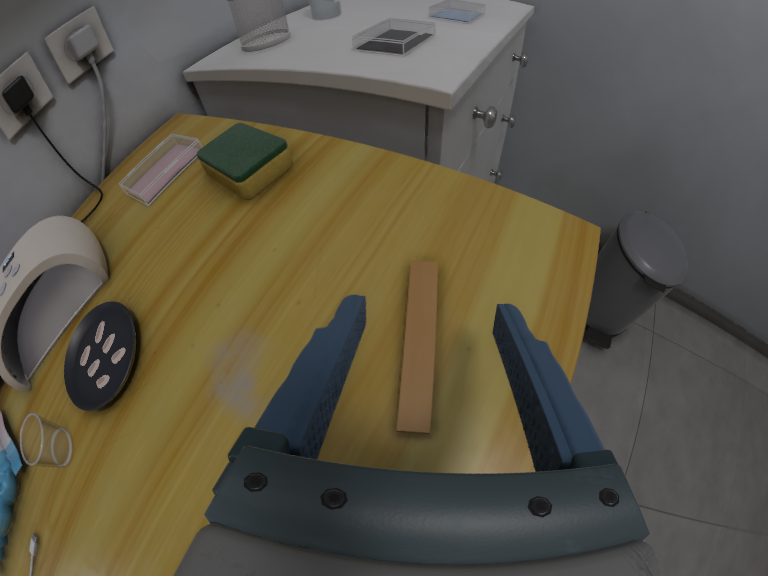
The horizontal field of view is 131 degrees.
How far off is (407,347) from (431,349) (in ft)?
0.05

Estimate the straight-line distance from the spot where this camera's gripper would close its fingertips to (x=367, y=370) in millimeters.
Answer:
69

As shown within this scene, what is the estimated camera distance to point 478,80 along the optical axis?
380 millimetres

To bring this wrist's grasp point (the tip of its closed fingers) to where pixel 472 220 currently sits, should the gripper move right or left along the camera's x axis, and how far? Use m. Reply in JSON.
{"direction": "right", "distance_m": 0.050}

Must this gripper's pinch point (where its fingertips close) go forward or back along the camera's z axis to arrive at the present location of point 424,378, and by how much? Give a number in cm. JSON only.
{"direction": "forward", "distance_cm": 3.3}

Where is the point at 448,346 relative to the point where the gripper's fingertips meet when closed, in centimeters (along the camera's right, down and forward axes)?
(1.9, 2.5, 5.0)

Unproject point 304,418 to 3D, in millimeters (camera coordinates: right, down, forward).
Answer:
(-21, 35, 84)

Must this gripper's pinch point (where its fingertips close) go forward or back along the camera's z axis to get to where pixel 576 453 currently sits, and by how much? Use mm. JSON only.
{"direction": "back", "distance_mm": 98}

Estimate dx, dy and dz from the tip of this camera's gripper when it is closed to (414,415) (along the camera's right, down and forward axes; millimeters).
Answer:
(-5, 62, 22)

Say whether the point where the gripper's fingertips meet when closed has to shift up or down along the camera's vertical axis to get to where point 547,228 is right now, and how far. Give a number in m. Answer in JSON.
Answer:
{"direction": "up", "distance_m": 0.064}

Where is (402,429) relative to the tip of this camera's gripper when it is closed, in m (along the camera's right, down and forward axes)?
(-0.013, 0.069, 0.018)

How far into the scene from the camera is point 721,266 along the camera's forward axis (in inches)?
29.30

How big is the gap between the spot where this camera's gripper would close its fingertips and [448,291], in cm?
7.5

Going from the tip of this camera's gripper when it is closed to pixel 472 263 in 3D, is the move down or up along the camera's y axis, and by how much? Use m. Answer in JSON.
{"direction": "up", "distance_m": 0.032}

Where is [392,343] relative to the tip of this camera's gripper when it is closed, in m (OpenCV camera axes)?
(-0.018, 0.023, 0.053)

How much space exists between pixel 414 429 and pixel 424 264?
4.53 inches

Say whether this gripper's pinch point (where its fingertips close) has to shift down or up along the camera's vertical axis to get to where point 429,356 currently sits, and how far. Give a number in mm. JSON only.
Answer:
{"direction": "down", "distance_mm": 29}

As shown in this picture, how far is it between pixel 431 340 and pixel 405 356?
2.0cm

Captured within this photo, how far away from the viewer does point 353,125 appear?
0.38m

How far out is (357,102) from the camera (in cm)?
34.7
